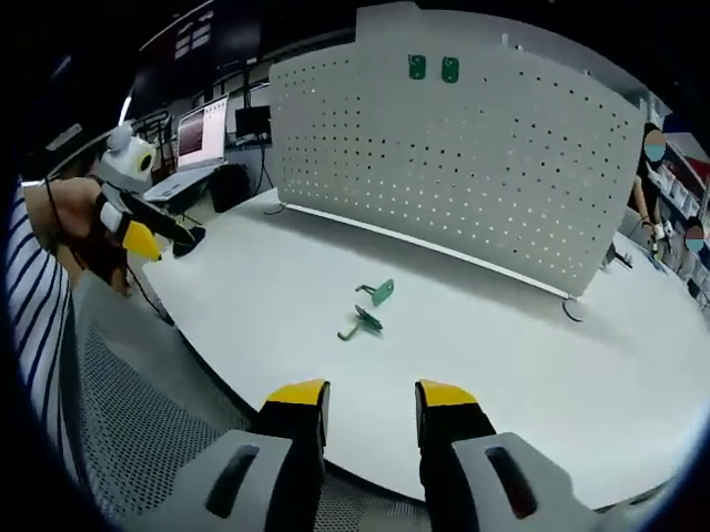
> How big is the depth gap between pixel (510, 274) and pixel (507, 321)?
7.8 cm
> Who's closer to the camera, pixel (332, 467) or pixel (233, 92)?
pixel (332, 467)
> What is the distance between the camera and pixel (506, 94)?
21.2 cm
> Find the real distance, not the image one, between pixel (510, 274) and pixel (507, 321).
11.7 cm
> I'm trying to figure out if pixel (298, 394) or pixel (417, 197) is closer to the camera. Which?
pixel (298, 394)
